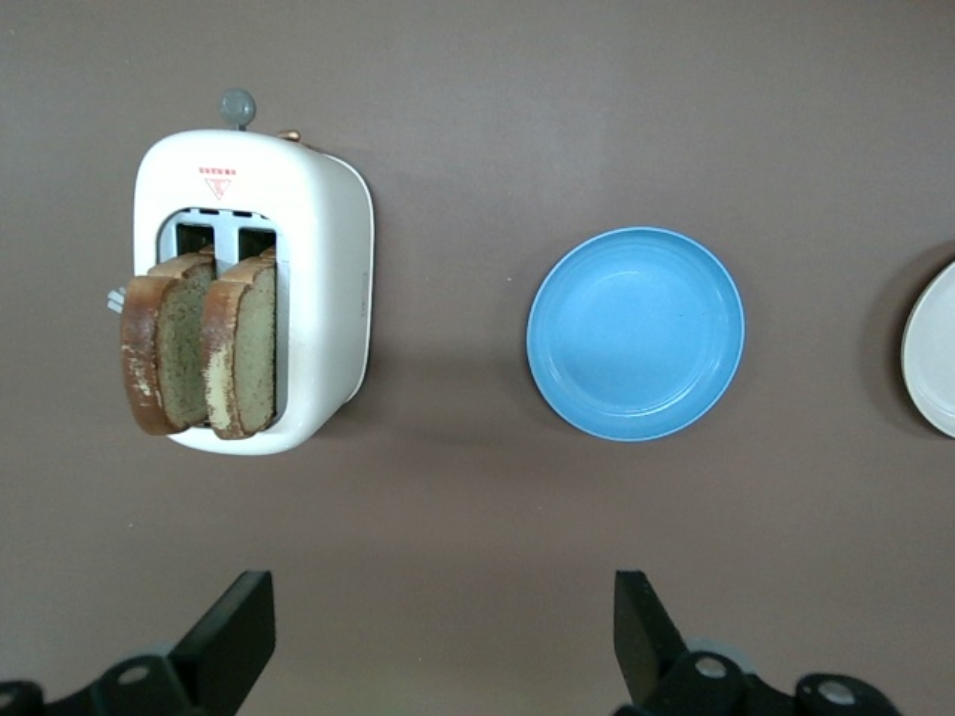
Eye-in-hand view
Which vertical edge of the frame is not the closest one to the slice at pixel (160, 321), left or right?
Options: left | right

right

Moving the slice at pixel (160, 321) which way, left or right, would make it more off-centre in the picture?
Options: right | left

left

